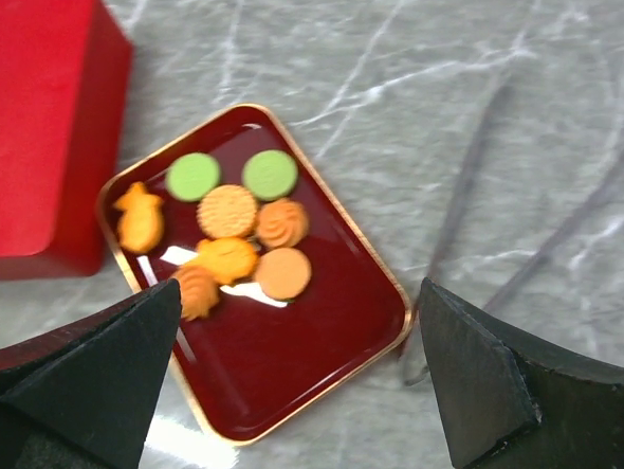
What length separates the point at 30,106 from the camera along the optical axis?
321mm

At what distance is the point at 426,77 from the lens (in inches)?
14.89

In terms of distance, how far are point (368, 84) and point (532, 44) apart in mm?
155

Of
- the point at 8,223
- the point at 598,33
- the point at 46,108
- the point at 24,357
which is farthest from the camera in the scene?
the point at 598,33

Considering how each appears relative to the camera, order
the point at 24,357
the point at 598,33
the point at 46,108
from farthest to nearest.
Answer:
the point at 598,33
the point at 46,108
the point at 24,357

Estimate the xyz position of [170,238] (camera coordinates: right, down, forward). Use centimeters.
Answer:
(-11.7, 0.4, 34.4)

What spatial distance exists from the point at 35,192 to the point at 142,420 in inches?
9.80

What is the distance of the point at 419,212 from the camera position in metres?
0.337

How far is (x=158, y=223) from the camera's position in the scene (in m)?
0.335

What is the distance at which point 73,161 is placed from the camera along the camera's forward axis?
12.34 inches

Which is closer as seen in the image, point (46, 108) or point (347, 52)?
point (46, 108)

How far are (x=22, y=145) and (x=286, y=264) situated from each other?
0.217 m

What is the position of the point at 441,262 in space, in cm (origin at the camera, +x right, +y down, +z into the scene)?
(10.1, 2.1, 32.3)

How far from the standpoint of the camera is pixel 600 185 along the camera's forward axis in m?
0.332

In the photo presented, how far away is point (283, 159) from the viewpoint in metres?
0.348

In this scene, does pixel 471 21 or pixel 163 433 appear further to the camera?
pixel 471 21

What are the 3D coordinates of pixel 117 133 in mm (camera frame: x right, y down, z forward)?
(-178, -92, 379)

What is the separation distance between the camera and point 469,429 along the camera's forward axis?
0.100 m

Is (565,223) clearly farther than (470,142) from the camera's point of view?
No

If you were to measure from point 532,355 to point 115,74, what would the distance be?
0.411 metres

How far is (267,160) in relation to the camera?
35.0cm

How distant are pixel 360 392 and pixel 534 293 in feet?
0.490
